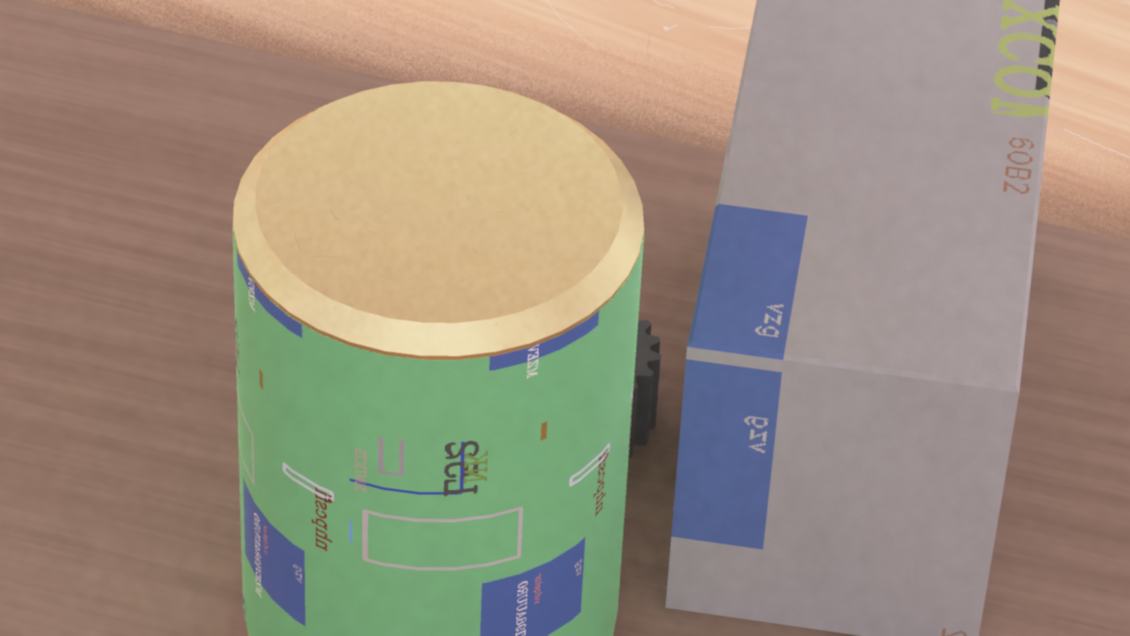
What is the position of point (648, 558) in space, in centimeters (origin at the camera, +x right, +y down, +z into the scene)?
(1.7, 4.9, 77.1)

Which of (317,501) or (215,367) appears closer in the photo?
(317,501)

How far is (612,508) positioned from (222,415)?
0.12 meters

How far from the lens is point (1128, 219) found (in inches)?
34.18

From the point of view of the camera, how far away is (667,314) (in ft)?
2.71

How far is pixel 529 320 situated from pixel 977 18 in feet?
0.55

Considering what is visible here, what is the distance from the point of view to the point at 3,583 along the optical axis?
2.490 ft

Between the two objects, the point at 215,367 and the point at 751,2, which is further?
the point at 751,2

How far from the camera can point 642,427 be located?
0.79m

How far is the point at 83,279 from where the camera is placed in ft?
2.71

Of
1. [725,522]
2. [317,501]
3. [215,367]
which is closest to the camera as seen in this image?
[317,501]

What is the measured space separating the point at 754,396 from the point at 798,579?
4.9cm

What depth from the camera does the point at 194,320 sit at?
32.18 inches

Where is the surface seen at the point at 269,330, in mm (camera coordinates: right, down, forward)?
(-52, 2, 674)

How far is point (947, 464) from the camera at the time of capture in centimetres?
72.1

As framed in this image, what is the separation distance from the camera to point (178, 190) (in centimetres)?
84.8

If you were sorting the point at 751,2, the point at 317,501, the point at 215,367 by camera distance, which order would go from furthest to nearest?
the point at 751,2, the point at 215,367, the point at 317,501

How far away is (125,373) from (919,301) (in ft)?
0.59

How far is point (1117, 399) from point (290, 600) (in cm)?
19.7

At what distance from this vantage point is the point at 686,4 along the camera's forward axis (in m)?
0.92

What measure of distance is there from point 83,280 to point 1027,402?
20.5cm

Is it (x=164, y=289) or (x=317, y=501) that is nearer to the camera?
(x=317, y=501)

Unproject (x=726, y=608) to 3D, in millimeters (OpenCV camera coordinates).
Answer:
(32, 58, 757)
